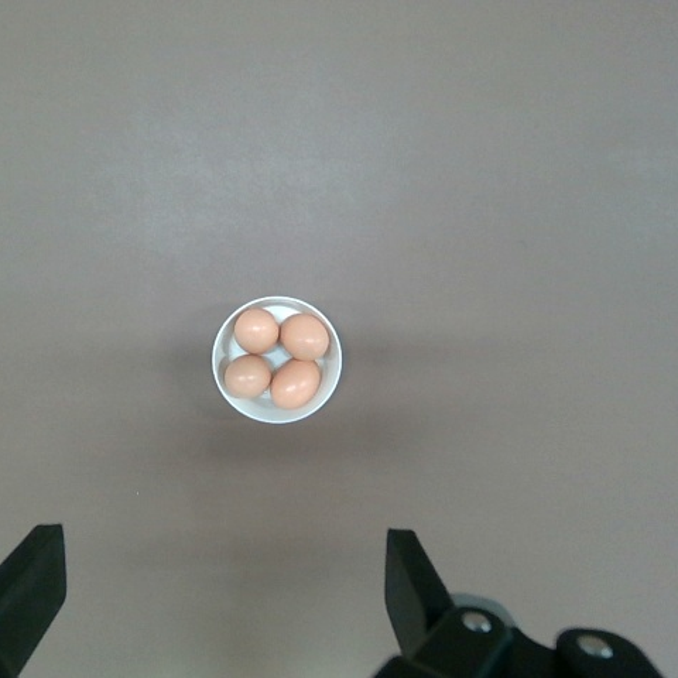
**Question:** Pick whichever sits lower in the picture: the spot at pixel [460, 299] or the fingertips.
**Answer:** the fingertips

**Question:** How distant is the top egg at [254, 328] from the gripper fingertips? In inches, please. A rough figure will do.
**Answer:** approx. 13 inches

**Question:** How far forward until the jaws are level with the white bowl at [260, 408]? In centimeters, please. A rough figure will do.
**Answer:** approx. 36 centimeters

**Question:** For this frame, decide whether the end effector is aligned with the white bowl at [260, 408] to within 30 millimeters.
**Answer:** no

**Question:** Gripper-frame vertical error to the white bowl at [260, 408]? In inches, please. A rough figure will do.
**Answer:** down: 2 inches

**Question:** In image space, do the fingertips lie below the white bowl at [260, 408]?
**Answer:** yes

